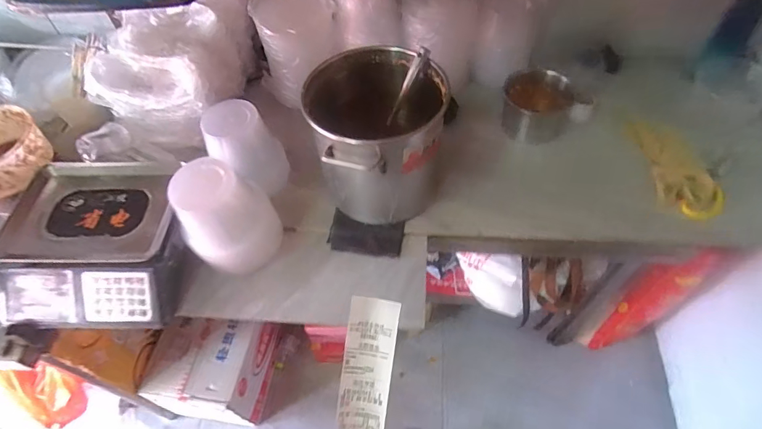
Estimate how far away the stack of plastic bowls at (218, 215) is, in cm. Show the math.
Opposite edges: (171, 176), (273, 257)
Actual span: about 23.9 cm
Span in pixels = sqrt((273 - 171)^2 + (257 - 176)^2) = 130 px
Focal length: about 440 px
Depth = focal length * actual span / span in pixels = 440 * 23.9 / 130 = 80.9 cm
